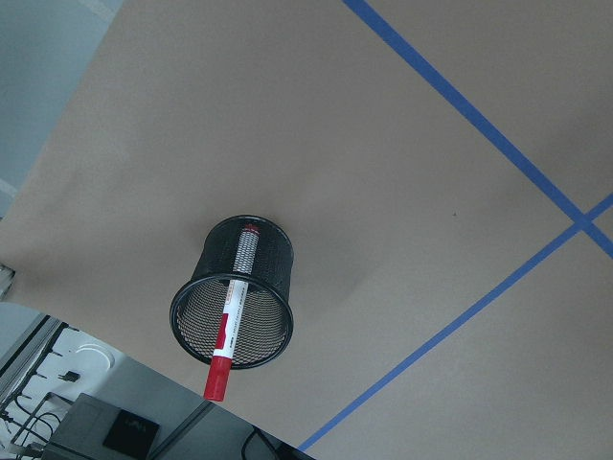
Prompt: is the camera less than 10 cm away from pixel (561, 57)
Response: no

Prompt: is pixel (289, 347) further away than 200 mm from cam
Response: yes

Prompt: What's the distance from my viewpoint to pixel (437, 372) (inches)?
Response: around 18.9 in

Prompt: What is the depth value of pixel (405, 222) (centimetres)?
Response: around 39.7 cm

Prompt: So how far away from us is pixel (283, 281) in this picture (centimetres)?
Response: around 35.2 cm

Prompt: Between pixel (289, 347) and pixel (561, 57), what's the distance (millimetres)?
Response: around 355 mm

